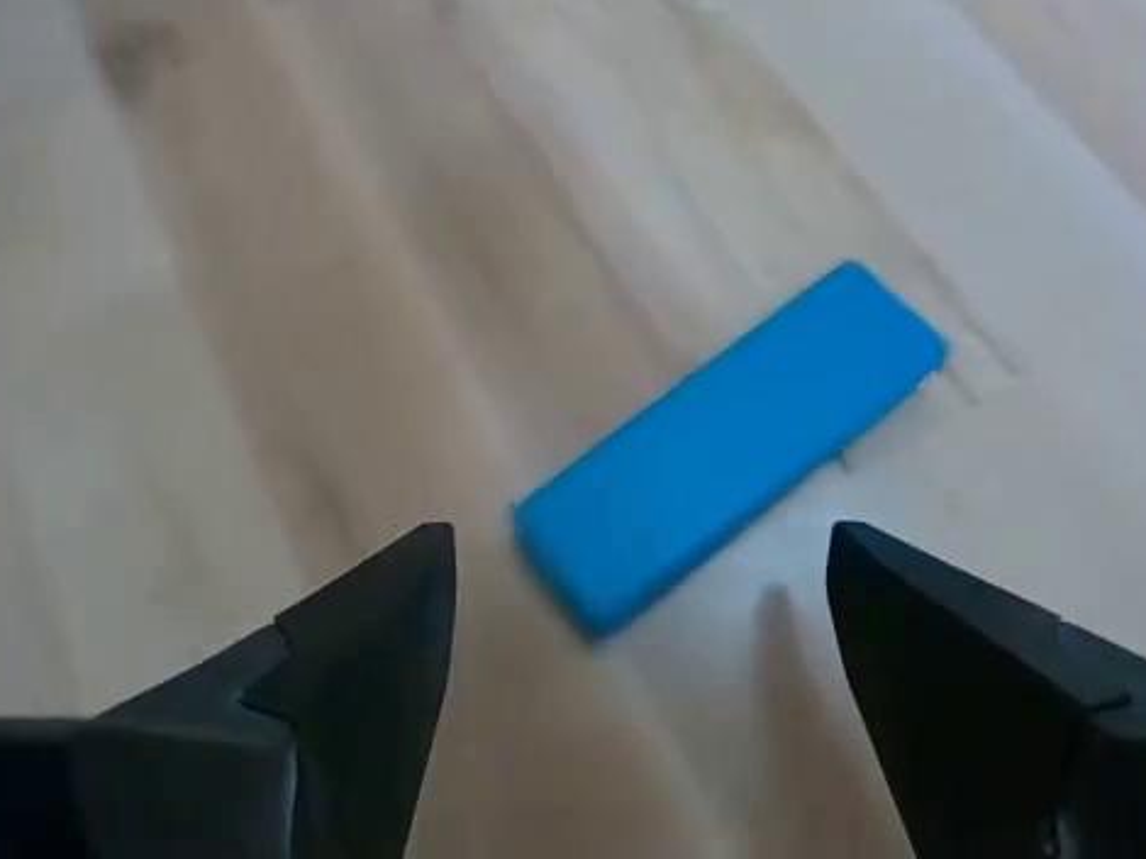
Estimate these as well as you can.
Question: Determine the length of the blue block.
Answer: about 0.076 meters

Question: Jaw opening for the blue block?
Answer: about 0.025 meters

